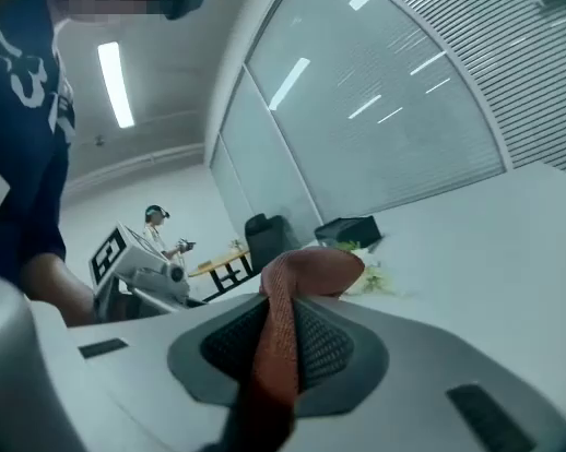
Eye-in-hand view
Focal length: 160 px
- the surface at [223, 138] z-depth: 1.958 meters
- line length the surface at [274, 284] to the surface at [223, 138]: 2.351 meters
- lens-to-surface at [189, 105] distance: 2.314 meters
- distance camera to the surface at [278, 115]: 1.093 meters
- camera-to-surface at [366, 230] distance: 0.466 meters
- the surface at [394, 290] range from camera: 0.237 meters
- distant one of the surface at [274, 284], the surface at [186, 75]: the surface at [186, 75]
- the surface at [186, 75] distance from the surface at [394, 290]: 3.257 meters
